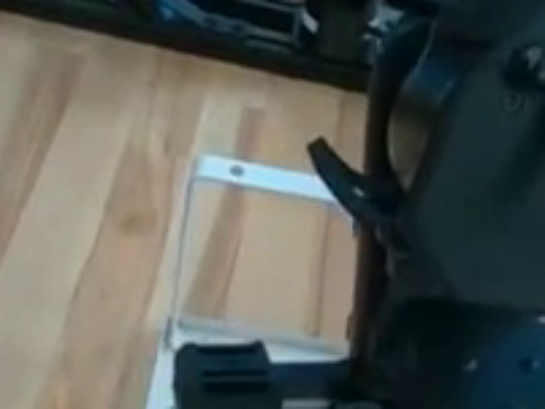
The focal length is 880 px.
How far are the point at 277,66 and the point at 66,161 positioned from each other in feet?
0.606

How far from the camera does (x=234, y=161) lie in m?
0.619

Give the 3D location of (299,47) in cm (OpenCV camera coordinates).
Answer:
(2.3, -11.8, 69.0)

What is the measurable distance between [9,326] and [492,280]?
13.53 inches

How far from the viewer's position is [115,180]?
0.587 m

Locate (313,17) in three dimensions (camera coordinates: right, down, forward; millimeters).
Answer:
(33, -139, 687)

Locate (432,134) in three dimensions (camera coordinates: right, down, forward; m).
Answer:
(0.039, -0.017, 0.213)

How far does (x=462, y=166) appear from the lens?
0.695ft

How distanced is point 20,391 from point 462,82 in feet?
1.102

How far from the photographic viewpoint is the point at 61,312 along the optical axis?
50.6 centimetres

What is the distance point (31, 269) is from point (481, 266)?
36.2 cm

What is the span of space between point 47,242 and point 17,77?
15.2 centimetres

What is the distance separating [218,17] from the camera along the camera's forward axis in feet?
2.252

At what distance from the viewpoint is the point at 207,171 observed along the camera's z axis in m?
0.606

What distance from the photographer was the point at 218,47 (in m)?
0.685

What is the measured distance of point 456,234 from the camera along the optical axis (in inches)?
8.47

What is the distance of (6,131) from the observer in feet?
1.968
